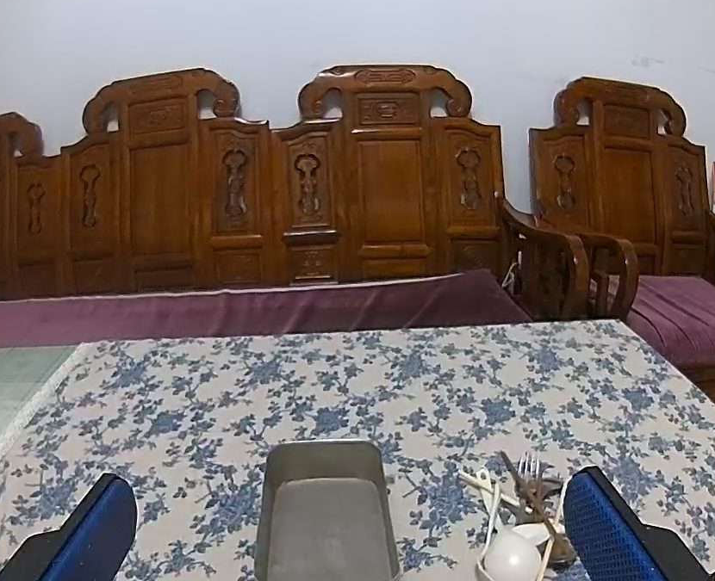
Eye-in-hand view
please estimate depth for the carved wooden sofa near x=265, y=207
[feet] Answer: about 5.1 feet
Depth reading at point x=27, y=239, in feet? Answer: about 5.0 feet
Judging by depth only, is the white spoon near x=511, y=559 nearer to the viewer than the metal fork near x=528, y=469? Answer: yes
